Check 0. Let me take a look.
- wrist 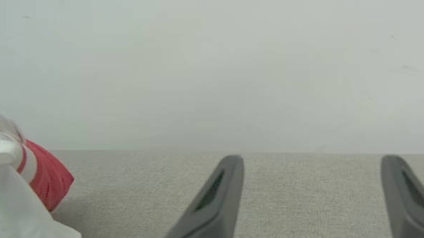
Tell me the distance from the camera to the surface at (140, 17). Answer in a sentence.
From the lens, the surface at (140, 17) is about 62.3 centimetres away.
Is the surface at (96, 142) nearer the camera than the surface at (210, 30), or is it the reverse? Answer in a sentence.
Of the surface at (96, 142) and the surface at (210, 30), nearest the camera position is the surface at (210, 30).
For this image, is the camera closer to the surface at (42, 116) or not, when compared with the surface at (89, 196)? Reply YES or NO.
NO
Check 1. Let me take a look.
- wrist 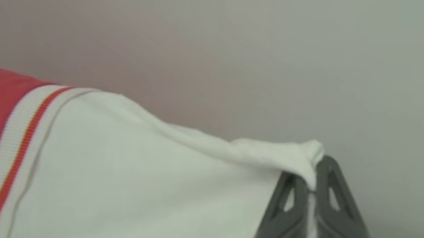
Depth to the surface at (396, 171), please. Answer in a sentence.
The image puts the surface at (396, 171) at a depth of 33.4 centimetres.
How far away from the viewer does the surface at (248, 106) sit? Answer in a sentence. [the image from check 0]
Relative to the camera, the surface at (248, 106) sits at a depth of 62.3 centimetres.
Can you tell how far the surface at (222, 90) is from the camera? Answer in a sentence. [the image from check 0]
The camera depth at the surface at (222, 90) is 62.6 centimetres.
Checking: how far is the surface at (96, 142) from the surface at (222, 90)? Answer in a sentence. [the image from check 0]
The distance separating the surface at (96, 142) and the surface at (222, 90) is roughly 27.5 centimetres.
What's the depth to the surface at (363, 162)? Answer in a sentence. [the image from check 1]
The surface at (363, 162) lies at roughly 34.3 centimetres from the camera.
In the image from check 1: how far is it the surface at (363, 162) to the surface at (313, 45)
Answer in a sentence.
The 3D distance between the surface at (363, 162) and the surface at (313, 45) comes to 14.4 centimetres.
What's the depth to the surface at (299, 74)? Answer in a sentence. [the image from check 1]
The distance from the camera to the surface at (299, 74) is 30.7 centimetres.
